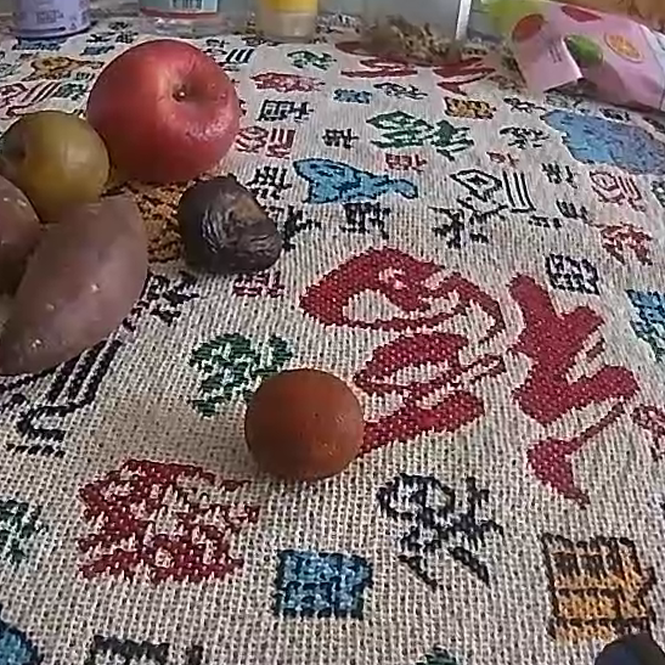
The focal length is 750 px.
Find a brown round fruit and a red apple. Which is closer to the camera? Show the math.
Brown round fruit: at (302, 423), depth ≈ 19.1 cm
Red apple: at (162, 112), depth ≈ 29.2 cm
Comparison: 19.1 < 29.2
Closer to the camera: brown round fruit
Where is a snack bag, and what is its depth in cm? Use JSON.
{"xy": [613, 55], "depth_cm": 44.5}
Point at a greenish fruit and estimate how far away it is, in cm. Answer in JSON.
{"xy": [51, 165], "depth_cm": 27.6}
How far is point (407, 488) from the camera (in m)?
0.204
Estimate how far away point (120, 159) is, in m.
0.304
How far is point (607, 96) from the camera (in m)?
0.468
